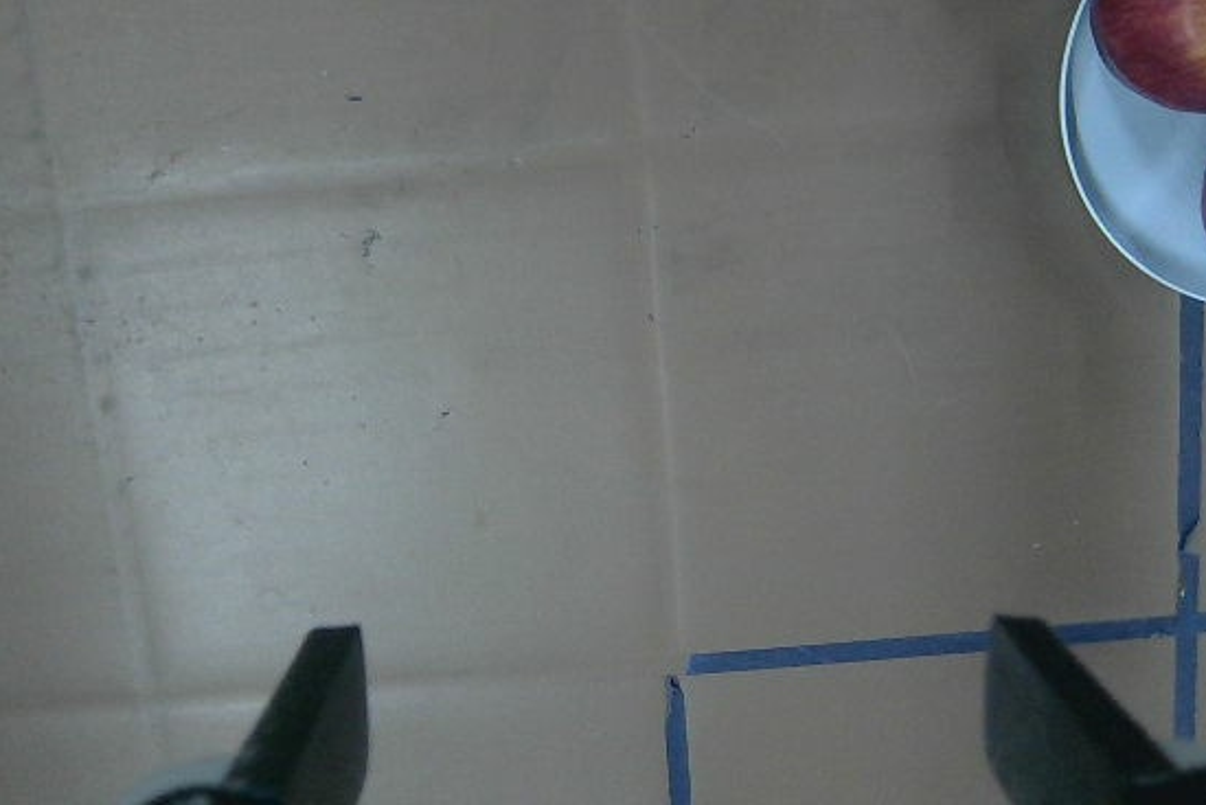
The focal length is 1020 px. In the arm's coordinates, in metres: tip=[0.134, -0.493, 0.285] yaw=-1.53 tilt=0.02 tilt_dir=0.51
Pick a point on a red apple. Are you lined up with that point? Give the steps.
Red apple: at (1191, 9)
Spot straight below the gripper: (629, 347)
Error right in the picture: about 0.198 m
Error up in the picture: about 0.128 m
Picture right, in the arm's axes = (cos(yaw), sin(yaw)) = (cos(-1.53), sin(-1.53)) = (0.041, -0.999)
Picture up, in the arm's axes = (-sin(yaw), cos(yaw)) = (0.999, 0.041)
Move = error right * picture right + error up * picture up = 0.198 * (0.041, -0.999) + 0.128 * (0.999, 0.041) = (0.136, -0.193) m
Goal = tip + move = (0.134, -0.493) + (0.136, -0.193) = (0.270, -0.686) m
Distance to move = sqrt(0.136^2 + (-0.193)^2) = 0.236 m
Lined up (within 0.02 m)? 0.236 >= 0.02, so no
